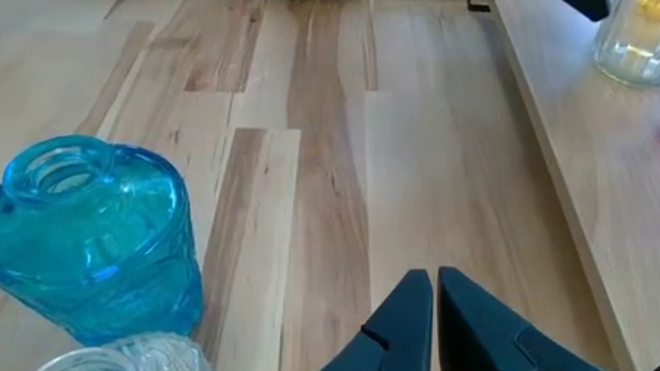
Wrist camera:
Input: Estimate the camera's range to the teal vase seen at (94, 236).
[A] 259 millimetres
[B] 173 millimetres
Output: [B]
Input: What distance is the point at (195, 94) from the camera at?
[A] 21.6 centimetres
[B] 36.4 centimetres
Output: [B]
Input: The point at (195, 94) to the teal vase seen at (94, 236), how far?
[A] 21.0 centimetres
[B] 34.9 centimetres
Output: [A]
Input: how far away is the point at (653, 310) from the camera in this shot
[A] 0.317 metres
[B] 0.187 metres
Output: [B]
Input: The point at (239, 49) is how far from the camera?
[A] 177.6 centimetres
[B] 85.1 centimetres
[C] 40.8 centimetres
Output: [C]
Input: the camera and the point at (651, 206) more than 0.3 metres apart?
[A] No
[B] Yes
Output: [A]
